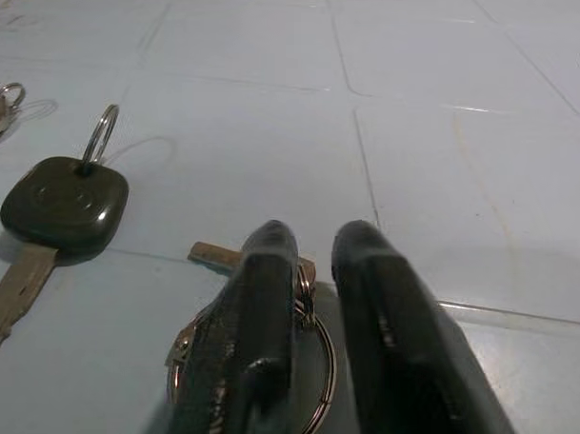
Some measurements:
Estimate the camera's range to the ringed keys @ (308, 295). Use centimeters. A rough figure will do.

11

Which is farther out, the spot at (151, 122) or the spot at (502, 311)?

spot at (151, 122)

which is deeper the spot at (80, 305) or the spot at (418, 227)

spot at (418, 227)

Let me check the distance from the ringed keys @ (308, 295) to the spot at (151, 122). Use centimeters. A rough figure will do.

10

